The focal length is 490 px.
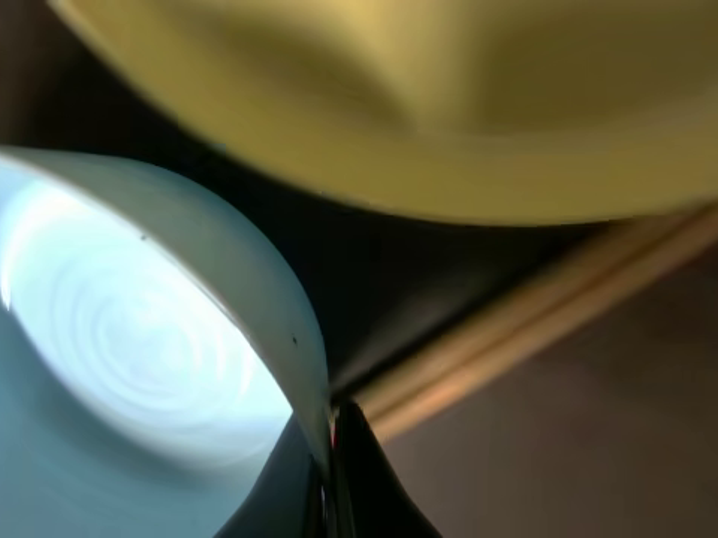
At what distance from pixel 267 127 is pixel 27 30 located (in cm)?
5.9

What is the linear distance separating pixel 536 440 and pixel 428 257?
58 millimetres

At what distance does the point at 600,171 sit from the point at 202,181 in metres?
0.084

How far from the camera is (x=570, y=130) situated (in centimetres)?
9.7

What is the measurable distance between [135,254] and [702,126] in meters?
0.119

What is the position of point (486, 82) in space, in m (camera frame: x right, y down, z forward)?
(0.024, -0.036, 0.095)

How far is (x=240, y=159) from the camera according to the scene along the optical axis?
0.105 meters

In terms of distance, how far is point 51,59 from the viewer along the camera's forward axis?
0.104m

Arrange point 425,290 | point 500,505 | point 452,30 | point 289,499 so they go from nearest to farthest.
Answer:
point 289,499 < point 452,30 < point 425,290 < point 500,505

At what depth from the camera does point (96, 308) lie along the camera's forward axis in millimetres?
118

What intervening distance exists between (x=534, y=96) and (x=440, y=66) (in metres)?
0.019

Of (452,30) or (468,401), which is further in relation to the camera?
(468,401)

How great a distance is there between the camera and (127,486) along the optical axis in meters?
0.129

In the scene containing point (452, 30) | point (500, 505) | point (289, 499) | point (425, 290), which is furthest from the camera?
point (500, 505)

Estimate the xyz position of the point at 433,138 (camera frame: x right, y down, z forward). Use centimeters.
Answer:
(1.5, -2.7, 10.1)

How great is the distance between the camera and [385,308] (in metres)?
0.118

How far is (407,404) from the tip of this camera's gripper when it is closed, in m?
0.040

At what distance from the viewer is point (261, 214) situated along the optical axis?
11.2 cm

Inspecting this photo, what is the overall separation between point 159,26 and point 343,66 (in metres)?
0.039

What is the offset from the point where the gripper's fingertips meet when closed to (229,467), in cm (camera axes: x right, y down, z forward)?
(-2.7, 2.0, 3.6)

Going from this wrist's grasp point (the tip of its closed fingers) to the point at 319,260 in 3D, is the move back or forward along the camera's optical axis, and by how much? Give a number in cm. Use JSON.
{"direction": "forward", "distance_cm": 2.1}

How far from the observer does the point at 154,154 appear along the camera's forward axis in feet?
0.361

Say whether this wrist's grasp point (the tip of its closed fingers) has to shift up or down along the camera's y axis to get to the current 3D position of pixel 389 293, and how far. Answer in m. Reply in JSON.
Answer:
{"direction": "up", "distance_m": 0.029}

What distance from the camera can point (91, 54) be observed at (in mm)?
102

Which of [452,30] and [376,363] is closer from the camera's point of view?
[452,30]

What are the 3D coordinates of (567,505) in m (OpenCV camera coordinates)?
(0.056, 0.064, 0.136)

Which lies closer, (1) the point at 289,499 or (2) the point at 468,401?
(1) the point at 289,499
